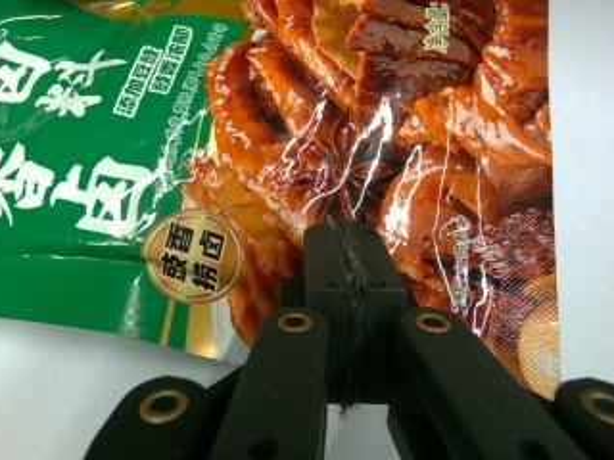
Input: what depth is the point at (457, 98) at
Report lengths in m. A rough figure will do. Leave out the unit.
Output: 0.12
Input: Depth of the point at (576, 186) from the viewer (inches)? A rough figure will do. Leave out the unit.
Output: 5
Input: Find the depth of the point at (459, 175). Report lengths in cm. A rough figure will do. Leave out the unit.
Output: 11
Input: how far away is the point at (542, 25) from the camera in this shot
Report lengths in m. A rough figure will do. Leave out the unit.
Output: 0.14
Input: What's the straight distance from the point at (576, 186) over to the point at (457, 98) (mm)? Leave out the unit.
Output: 43
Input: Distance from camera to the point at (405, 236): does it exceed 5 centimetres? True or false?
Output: True
